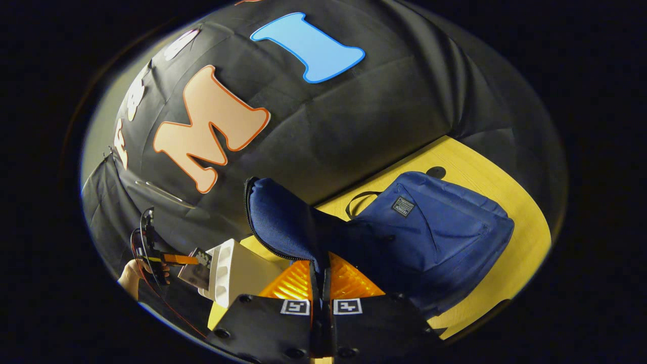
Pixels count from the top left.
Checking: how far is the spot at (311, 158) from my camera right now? 39.1 cm
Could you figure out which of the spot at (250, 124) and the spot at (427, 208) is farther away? the spot at (250, 124)
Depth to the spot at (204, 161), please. 35.0 cm
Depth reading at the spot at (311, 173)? 42.3 cm
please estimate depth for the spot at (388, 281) 18.1 cm
